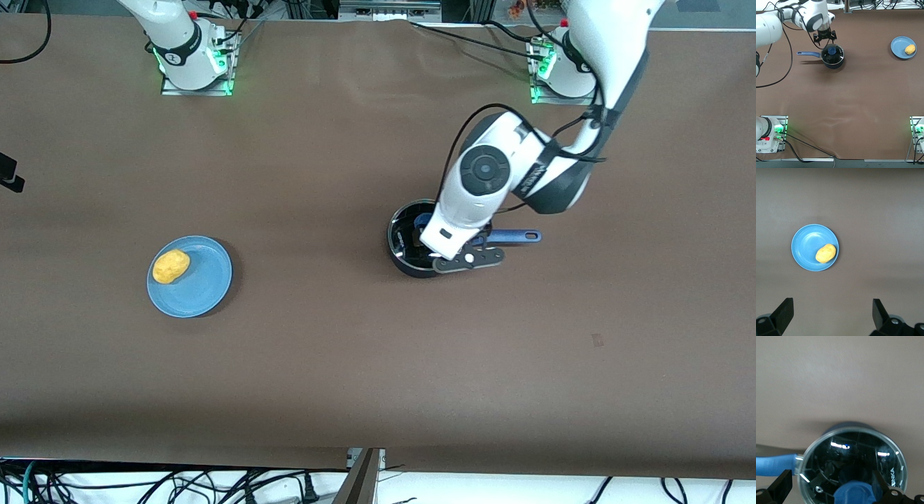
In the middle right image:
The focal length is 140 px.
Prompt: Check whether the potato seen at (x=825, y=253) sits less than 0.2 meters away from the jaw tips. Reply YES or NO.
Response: NO.

